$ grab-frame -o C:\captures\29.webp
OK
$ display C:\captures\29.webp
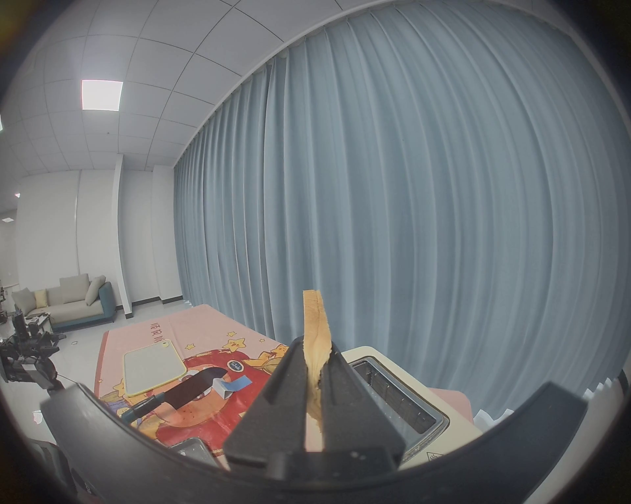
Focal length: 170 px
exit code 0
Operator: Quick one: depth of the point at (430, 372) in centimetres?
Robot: 68.3 centimeters
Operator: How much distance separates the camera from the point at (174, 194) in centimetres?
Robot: 280.3 centimeters
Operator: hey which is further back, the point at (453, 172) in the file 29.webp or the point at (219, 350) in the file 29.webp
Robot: the point at (453, 172) in the file 29.webp
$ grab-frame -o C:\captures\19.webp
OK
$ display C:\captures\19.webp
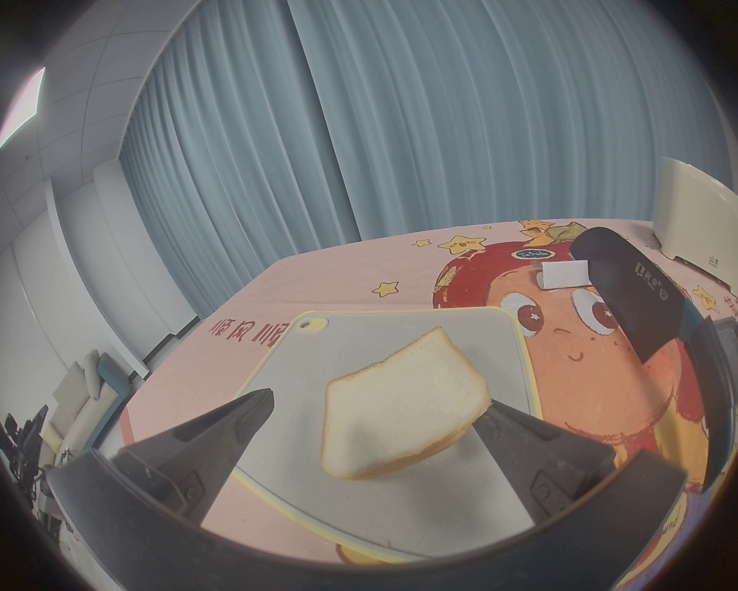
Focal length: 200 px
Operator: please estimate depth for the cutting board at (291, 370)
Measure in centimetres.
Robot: 18.6 centimeters
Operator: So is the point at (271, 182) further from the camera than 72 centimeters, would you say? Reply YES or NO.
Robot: YES
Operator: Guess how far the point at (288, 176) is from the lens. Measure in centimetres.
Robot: 90.8 centimeters
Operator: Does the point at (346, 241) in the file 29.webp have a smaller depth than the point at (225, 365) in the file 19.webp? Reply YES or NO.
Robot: NO
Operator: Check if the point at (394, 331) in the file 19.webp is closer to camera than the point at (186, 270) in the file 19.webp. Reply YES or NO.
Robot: YES
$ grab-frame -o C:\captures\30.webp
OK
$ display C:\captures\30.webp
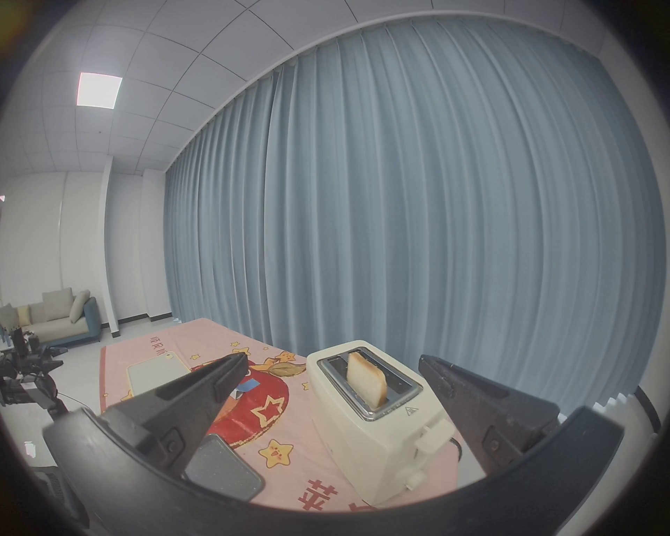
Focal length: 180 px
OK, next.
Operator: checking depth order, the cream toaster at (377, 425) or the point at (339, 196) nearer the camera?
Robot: the cream toaster at (377, 425)
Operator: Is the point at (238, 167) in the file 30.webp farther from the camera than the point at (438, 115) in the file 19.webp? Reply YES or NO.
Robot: YES
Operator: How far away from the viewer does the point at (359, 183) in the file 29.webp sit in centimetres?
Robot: 80.8 centimeters
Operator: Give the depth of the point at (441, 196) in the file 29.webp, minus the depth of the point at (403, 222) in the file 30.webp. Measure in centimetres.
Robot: -24.9 centimeters
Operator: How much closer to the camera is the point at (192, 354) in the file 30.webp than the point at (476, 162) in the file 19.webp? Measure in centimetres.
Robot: 13.6 centimeters
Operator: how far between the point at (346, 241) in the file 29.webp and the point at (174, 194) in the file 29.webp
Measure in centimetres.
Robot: 381.1 centimeters
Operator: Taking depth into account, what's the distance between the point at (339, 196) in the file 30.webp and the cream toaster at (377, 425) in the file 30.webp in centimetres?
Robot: 99.7 centimeters
